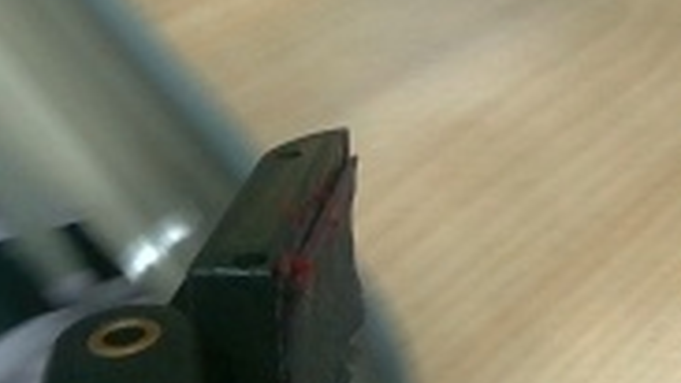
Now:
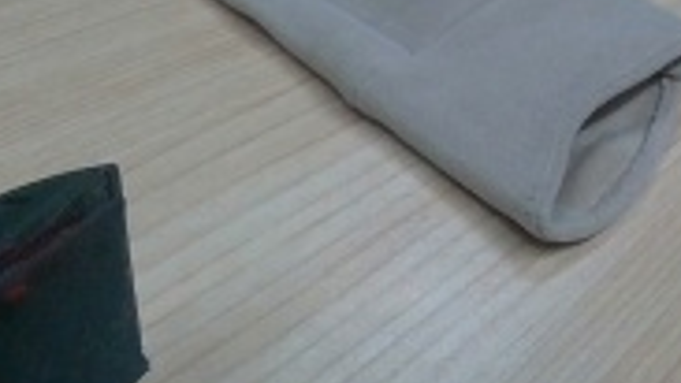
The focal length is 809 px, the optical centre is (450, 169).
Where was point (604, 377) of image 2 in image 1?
out of view
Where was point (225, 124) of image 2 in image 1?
[525, 88]
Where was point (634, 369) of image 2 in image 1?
out of view
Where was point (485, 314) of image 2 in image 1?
out of view
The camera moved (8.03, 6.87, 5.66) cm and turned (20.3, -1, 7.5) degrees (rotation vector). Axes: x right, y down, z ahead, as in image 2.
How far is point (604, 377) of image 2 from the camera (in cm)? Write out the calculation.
In image 1: out of view, so can't triangulate
Depth ≈ 14.2 cm
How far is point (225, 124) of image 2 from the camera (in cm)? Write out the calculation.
In image 1: (525, 88)
Lens distortion: small
Corrected for the turn = (525, 88) rotated by (-20.3, 1, -7.5) degrees = (549, 368)
Disparity in x = 549 - 225 = 324 px
Pixels from centre = 549 - 450 = 99 px
Depth = (focal length * move right - pixels from centre * move ahead) / disparity = (809 * 8.03 - 99 * 5.66) / 324 = (6496.27 - 560.34) / 324 = 5935.93 / 324 = 18.3 cm
